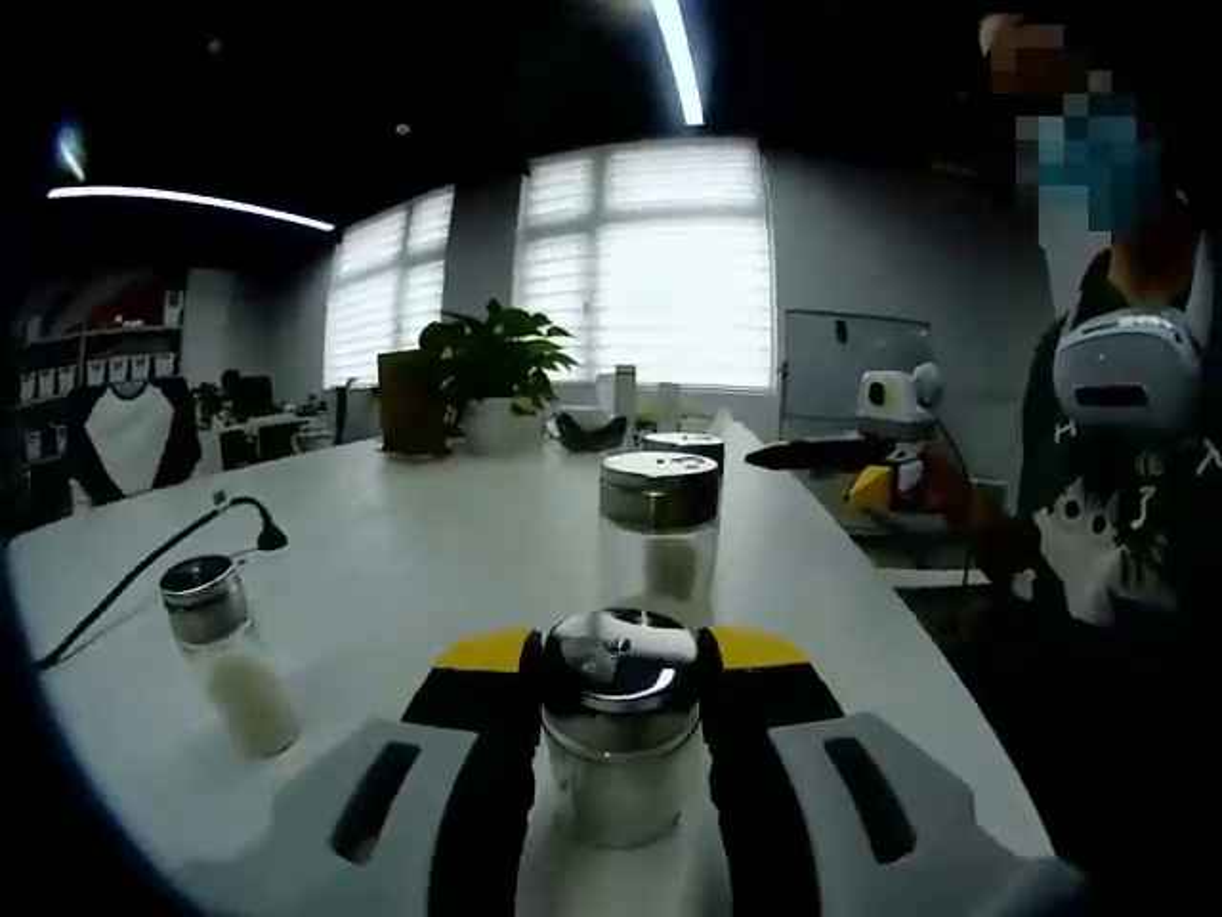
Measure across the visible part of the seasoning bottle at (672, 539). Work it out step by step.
Actual span ≈ 5.3 cm
Endpoints: (599, 536), (716, 541)
Span in pixels = √((716 − 599)² + (541 − 536)²) = 117 px
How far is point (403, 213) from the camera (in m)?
2.879
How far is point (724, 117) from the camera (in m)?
2.008
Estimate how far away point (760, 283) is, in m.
2.249
